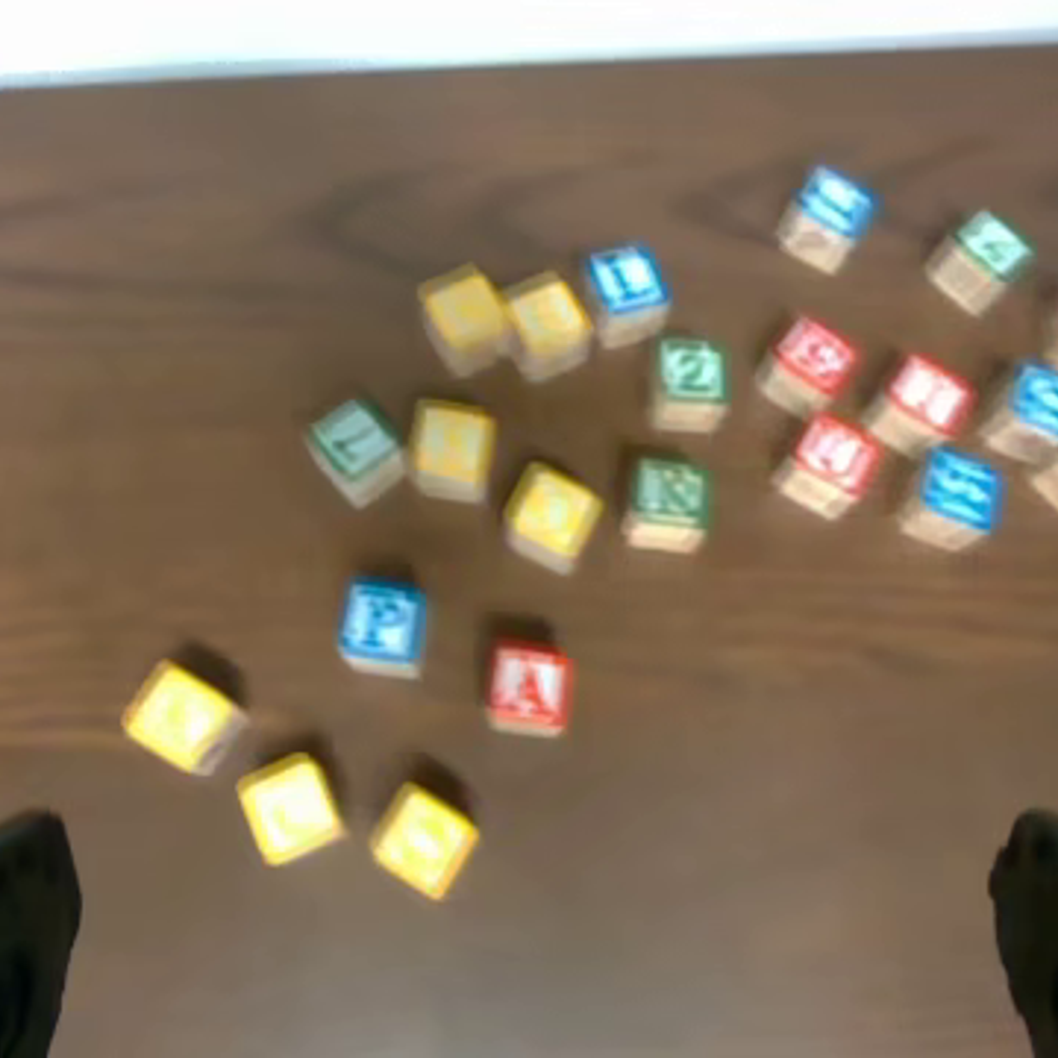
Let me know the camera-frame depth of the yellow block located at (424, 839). 14.4 in
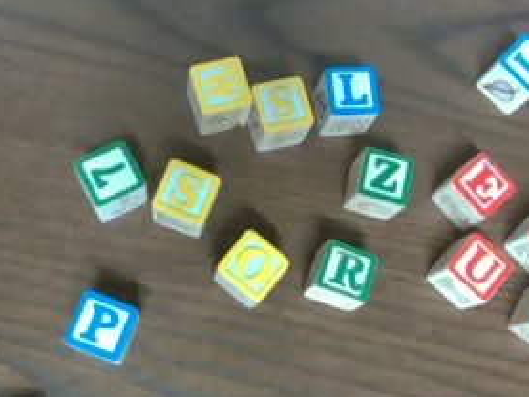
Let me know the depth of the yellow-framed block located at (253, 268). 13.2 in
